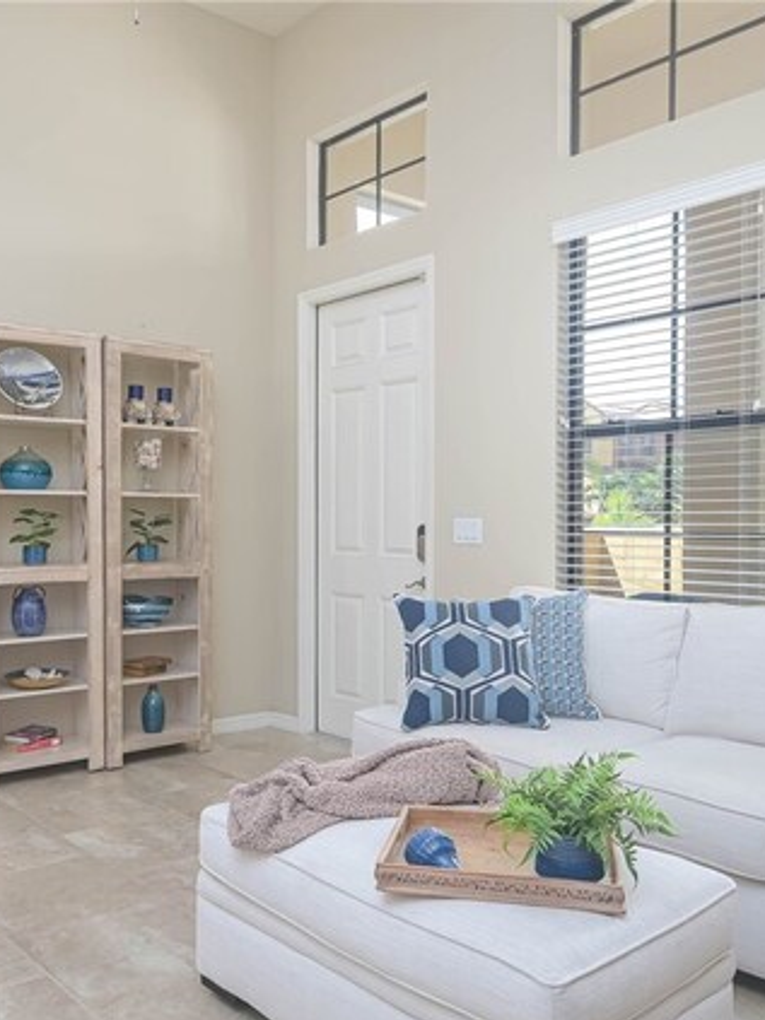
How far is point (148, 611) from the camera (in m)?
4.598
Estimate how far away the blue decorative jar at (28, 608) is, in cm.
426.2
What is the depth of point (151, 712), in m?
4.613
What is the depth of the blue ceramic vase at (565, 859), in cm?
175.9
